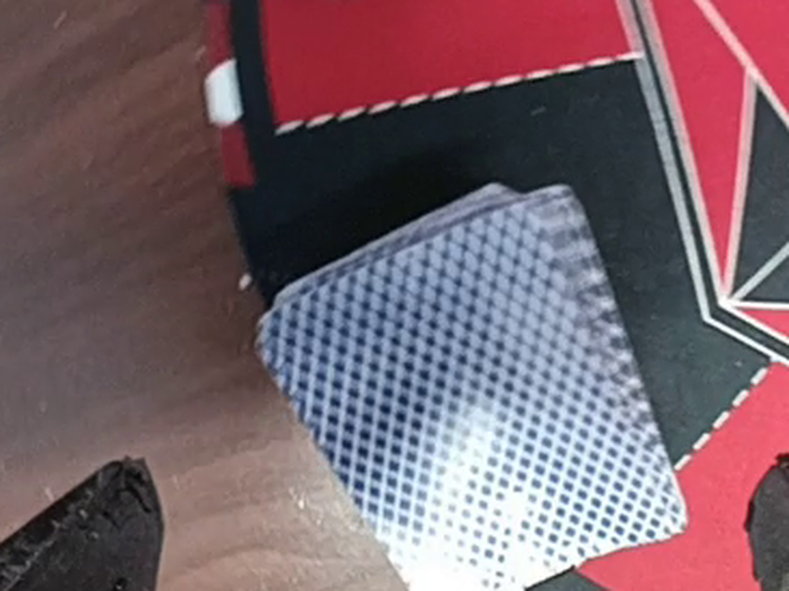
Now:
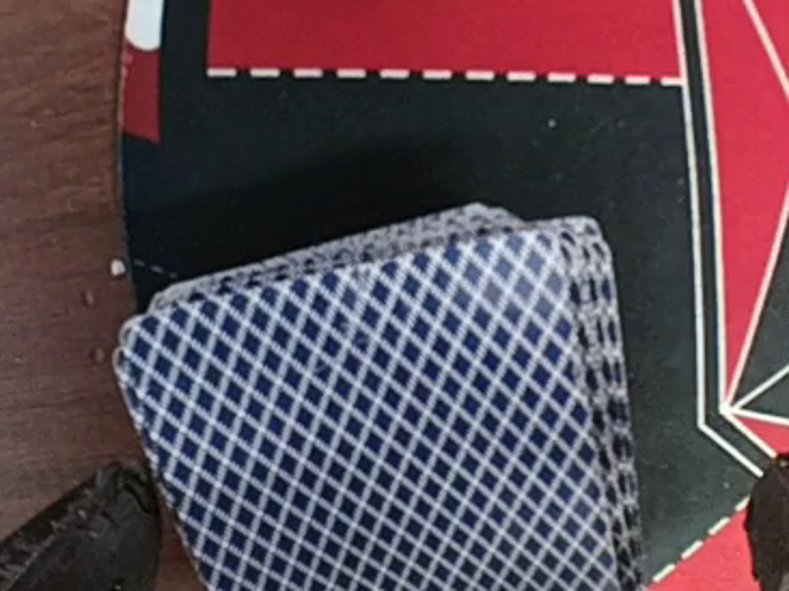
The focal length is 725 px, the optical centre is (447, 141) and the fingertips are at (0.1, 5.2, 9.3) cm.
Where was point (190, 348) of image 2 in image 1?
[305, 329]
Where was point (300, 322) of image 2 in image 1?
[376, 297]
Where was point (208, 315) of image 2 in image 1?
[313, 304]
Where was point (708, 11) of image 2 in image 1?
out of view
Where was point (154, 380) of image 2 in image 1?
[285, 356]
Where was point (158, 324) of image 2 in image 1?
[281, 316]
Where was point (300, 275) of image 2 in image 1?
[371, 262]
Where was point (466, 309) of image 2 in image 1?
[485, 267]
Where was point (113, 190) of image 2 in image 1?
[231, 227]
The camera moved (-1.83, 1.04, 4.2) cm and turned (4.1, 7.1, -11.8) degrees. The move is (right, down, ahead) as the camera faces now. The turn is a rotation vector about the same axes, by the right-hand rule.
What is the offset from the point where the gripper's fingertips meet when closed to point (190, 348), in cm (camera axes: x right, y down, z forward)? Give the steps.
Match in image 1: (305, 329)
Lens distortion: too large to triangulate
Estimated depth ≈ 9.0 cm
Right of the camera ≈ -3.4 cm
Down from the camera ≈ 2.8 cm
From the fingertips = (right, down, depth) − fingertips = (-3.4, 2.8, 9.0) − (0.1, 5.2, 9.3) = (-3.5, -2.4, -0.3) cm
Between the fingers? no
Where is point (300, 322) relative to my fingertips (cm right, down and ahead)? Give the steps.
Match in image 1: (376, 297)
Lens distortion: small
With the camera's turn undone = (376, 297) rotated by (-4.1, -7.1, 11.8) degrees = (245, 328)
Disparity in x = 245 − 300 = -55 px
Pixels from centre = 245 − 447 = -202 px
Depth = (focal length × move right − pixels from centre × move ahead) / disparity = (725 × (-1.83) − (-202) × 4.2) / (-55) = (-1326.75 − (-848.4)) / (-55) = -478.35 / (-55) = 8.7 cm
Right of the camera = (x − centre x) × depth / focal length = (300 − 447) × 8.7 / 725 = -1.8 cm
Down from the camera = (y − centre y) × depth / focal length = (322 − 141) × 8.7 / 725 = 2.2 cm
From the fingertips = (right, down, depth) − fingertips = (-1.8, 2.2, 8.7) − (0.1, 5.2, 9.3) = (-1.9, -3.0, -0.6) cm
Between the fingers? no
